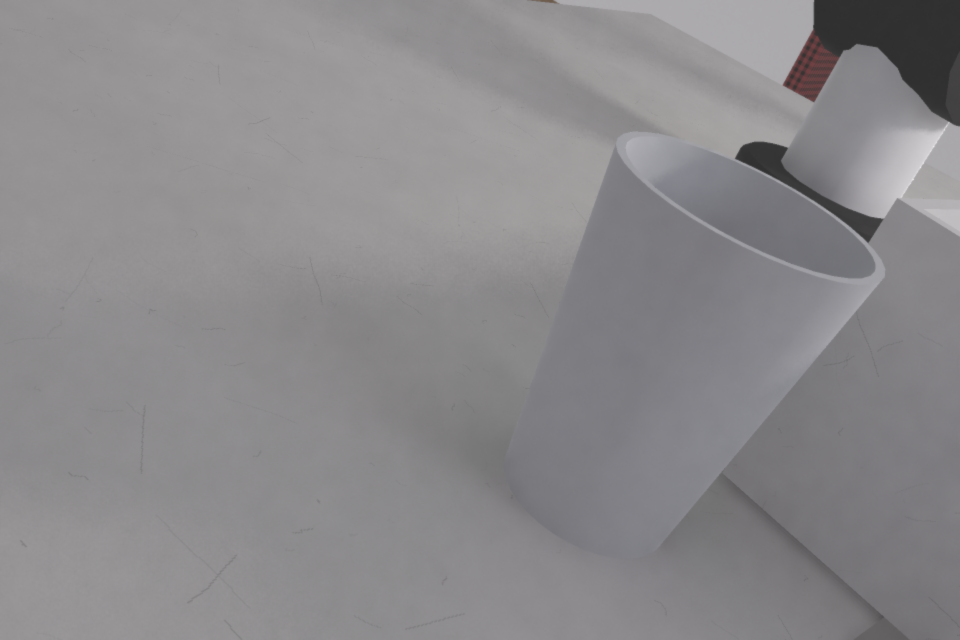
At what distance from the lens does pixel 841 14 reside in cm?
67.2

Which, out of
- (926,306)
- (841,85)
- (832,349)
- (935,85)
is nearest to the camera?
(926,306)

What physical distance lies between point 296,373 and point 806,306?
0.538 feet

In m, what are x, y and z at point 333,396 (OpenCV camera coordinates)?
(-0.048, 0.025, 0.343)

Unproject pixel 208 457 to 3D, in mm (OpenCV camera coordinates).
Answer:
(-76, 39, 294)

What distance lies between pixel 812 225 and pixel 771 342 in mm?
67

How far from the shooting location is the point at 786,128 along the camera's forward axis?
40.36 inches

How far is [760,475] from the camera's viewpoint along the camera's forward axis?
0.385 m

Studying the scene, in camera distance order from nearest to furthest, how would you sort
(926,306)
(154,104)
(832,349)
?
(926,306)
(832,349)
(154,104)

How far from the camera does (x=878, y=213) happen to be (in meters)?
0.696

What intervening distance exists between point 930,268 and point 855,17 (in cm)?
38.0

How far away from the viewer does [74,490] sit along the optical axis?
0.264m

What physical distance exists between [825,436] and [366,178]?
0.823 feet

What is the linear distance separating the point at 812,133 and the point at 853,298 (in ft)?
1.475

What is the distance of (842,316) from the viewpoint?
28.4 cm

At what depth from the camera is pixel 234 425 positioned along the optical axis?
310 mm

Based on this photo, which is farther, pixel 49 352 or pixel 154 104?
pixel 154 104

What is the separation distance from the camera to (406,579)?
11.17 inches

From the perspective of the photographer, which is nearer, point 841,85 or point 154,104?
point 154,104

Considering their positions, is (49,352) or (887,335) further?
(887,335)

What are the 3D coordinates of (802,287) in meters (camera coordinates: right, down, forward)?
(0.083, -0.008, 0.269)

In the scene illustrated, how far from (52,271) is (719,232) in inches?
8.39

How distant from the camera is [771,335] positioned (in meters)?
0.278
